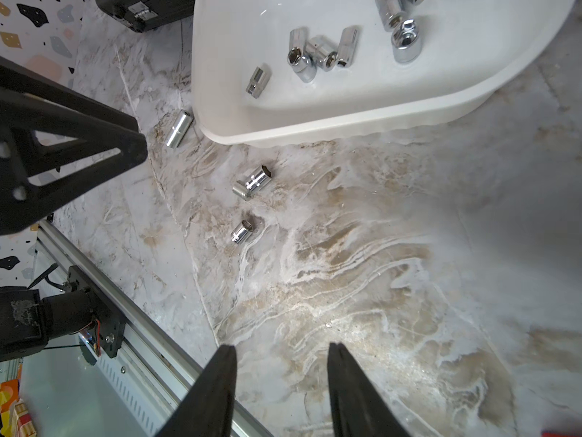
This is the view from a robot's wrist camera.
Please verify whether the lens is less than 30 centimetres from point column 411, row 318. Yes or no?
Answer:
yes
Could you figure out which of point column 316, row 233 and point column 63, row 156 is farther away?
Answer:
point column 316, row 233
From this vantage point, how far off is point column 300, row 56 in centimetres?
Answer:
21.8 centimetres
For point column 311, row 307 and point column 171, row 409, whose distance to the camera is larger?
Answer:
point column 171, row 409
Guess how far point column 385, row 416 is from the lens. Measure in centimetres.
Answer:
6.2 centimetres
